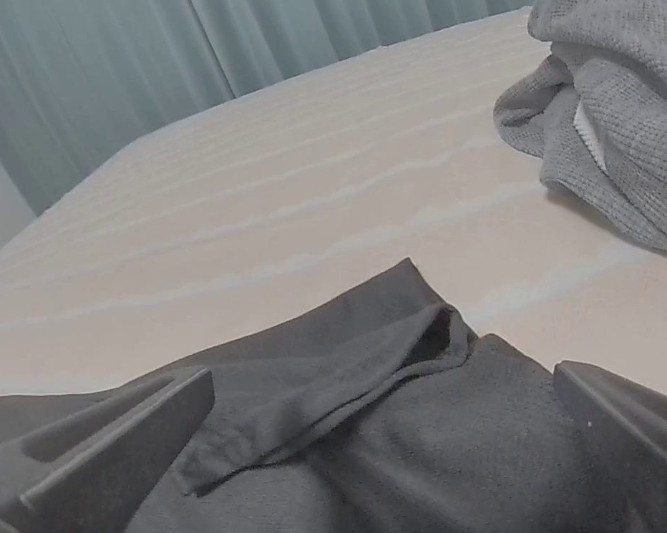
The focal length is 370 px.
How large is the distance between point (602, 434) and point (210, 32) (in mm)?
1510

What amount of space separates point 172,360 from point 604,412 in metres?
0.206

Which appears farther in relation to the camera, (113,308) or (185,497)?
(113,308)

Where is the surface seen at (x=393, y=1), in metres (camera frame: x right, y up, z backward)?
(0.189, 0.881, -1.029)

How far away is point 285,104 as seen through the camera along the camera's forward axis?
2.229ft

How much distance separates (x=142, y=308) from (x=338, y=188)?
179mm

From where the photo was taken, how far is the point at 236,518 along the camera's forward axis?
4.84 inches

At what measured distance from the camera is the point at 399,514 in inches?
4.08

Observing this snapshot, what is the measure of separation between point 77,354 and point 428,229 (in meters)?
0.263

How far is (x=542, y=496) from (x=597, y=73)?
0.185m

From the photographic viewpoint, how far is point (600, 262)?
143mm

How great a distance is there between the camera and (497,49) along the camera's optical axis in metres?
0.478

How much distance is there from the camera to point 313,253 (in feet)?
0.786

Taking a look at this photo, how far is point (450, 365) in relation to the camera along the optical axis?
12.6 cm

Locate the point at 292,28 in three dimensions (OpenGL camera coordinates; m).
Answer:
(-0.163, 0.825, -1.131)

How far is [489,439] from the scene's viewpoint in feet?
0.330

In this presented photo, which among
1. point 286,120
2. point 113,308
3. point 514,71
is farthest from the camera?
point 286,120

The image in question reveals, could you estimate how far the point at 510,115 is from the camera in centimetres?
25.2

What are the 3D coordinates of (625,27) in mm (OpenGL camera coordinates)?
(146, 113, -125)

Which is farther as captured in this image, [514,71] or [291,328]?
[514,71]

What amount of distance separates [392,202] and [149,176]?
54.4 centimetres

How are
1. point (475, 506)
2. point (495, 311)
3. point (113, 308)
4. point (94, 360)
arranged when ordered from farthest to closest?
point (113, 308) → point (94, 360) → point (495, 311) → point (475, 506)

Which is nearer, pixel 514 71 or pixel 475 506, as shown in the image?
pixel 475 506
